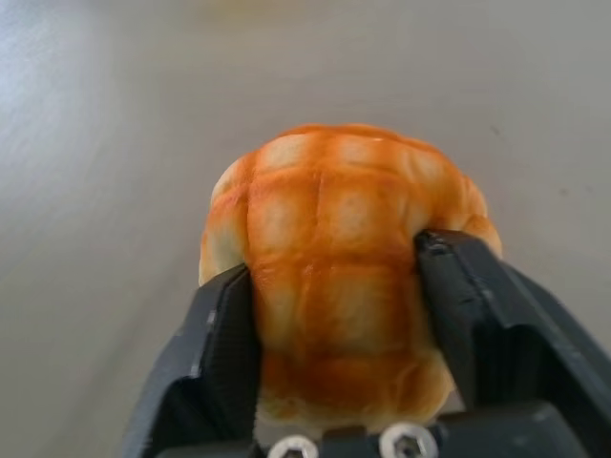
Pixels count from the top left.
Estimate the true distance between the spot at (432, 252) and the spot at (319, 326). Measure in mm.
28

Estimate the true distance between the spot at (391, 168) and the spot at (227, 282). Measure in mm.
45

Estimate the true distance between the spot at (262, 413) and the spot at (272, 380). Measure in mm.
11

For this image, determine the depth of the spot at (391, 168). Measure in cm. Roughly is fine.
9

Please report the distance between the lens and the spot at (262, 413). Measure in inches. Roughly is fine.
4

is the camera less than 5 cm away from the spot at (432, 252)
No.

